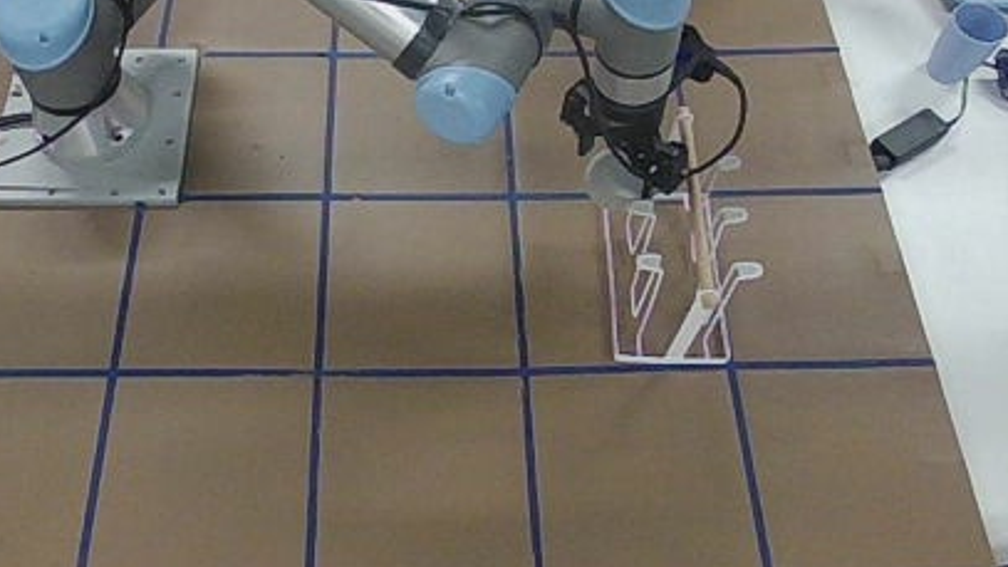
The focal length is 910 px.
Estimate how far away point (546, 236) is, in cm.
115.0
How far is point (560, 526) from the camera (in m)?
0.975
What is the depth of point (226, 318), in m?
1.096
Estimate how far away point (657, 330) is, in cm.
107.6
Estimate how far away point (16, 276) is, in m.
1.123
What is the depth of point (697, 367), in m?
1.059
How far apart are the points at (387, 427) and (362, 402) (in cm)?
4.0
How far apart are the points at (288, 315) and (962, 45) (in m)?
1.015
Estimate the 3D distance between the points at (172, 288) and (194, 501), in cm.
26.4
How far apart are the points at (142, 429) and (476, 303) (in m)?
0.413
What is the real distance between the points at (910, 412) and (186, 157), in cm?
92.6
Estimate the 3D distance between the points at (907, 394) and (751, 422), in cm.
18.4
